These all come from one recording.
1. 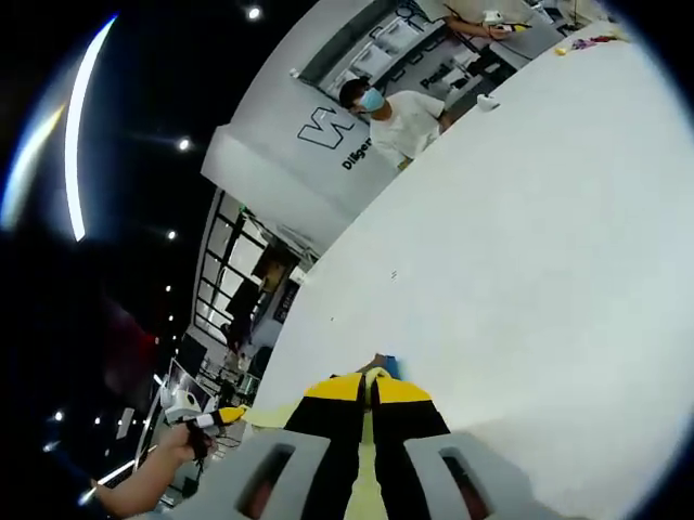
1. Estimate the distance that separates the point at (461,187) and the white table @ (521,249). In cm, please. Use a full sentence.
The point at (461,187) and the white table @ (521,249) are 22.7 centimeters apart.
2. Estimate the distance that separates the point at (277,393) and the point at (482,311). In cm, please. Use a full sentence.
The distance from the point at (277,393) to the point at (482,311) is 57.4 centimeters.
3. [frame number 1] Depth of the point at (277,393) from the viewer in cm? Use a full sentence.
The z-distance from the camera to the point at (277,393) is 54.4 centimeters.
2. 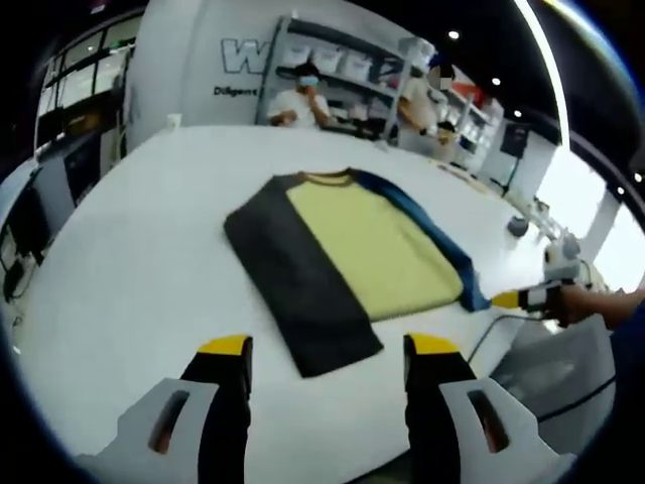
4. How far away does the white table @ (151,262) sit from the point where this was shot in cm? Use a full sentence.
The camera is separated from the white table @ (151,262) by 20.0 centimeters.
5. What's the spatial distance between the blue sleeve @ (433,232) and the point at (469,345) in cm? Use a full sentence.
In the real scene, the blue sleeve @ (433,232) and the point at (469,345) are separated by 23.1 centimeters, point to point.
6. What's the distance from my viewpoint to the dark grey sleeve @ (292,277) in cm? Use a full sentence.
The distance between the lens and the dark grey sleeve @ (292,277) is 23.1 centimeters.
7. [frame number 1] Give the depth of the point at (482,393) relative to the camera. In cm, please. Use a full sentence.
The point at (482,393) sits 15.4 centimeters from the camera.
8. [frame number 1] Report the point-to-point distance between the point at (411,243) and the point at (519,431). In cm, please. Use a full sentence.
The segment joining the point at (411,243) and the point at (519,431) has a length of 37.0 centimeters.
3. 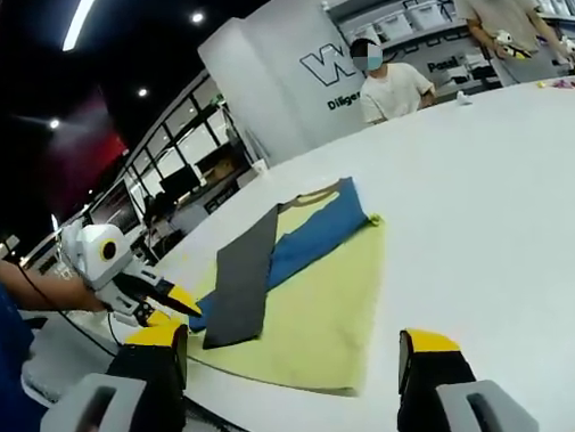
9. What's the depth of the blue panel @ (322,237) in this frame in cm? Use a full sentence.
Seen from the camera, the blue panel @ (322,237) lies at a depth of 35.5 centimeters.
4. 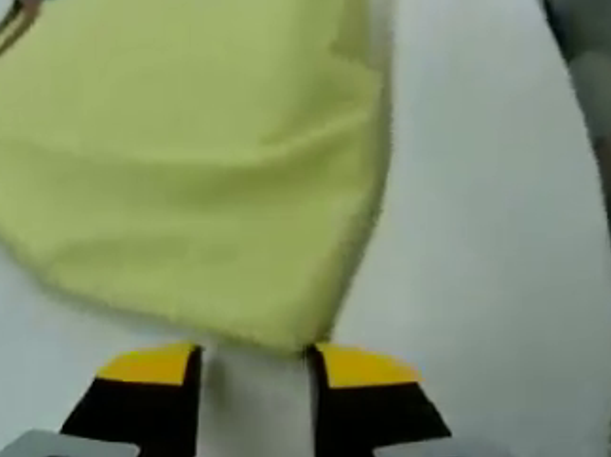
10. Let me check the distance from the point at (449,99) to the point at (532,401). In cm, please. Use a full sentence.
The actual distance between the point at (449,99) and the point at (532,401) is close to 15.1 centimeters.
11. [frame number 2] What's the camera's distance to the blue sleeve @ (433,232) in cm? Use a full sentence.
In camera coordinates, the blue sleeve @ (433,232) has a depth of 38.4 centimeters.
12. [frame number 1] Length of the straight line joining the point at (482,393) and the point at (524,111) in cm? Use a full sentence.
The point at (524,111) lies at a distance from the point at (482,393) of about 55.0 centimeters.
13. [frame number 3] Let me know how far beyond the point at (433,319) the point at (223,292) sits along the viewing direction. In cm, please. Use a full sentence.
The depth of the point at (223,292) exceeds that of the point at (433,319) by 20.7 centimeters.
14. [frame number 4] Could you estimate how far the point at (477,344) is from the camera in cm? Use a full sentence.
The camera sees the point at (477,344) at a depth of 13.5 centimeters.
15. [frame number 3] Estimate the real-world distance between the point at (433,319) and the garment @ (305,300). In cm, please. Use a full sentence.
Taking depth into account, the point at (433,319) and the garment @ (305,300) are 14.3 centimeters apart.
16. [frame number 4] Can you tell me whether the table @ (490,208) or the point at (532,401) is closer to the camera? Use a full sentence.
Comparing how far the table @ (490,208) and the point at (532,401) are from the camera, the nearer is the point at (532,401).
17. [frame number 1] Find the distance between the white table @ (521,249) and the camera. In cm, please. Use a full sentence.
From the look of it, the white table @ (521,249) is 20.4 centimeters from the camera.
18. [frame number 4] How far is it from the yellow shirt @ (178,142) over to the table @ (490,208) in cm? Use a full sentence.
The yellow shirt @ (178,142) and the table @ (490,208) sit about 14.7 centimeters from each other.
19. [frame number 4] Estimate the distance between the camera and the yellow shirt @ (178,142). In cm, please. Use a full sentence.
The camera sees the yellow shirt @ (178,142) at a depth of 18.2 centimeters.
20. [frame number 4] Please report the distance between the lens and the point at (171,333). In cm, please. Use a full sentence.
The range from the camera to the point at (171,333) is 14.2 centimeters.
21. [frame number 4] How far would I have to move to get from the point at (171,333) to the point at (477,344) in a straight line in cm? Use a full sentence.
The segment joining the point at (171,333) and the point at (477,344) has a length of 11.3 centimeters.
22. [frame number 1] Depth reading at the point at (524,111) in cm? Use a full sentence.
From the lens, the point at (524,111) is about 31.2 centimeters away.
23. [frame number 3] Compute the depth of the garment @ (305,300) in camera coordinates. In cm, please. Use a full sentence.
The estimated depth of the garment @ (305,300) from the camera is 25.9 centimeters.
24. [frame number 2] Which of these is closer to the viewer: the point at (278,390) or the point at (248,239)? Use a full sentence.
Depth-wise, of the point at (278,390) and the point at (248,239), the nearer is the point at (278,390).
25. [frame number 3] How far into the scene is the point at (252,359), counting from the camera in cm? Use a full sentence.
From the look of it, the point at (252,359) is 21.1 centimeters from the camera.
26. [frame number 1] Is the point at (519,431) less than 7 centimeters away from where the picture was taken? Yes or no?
no
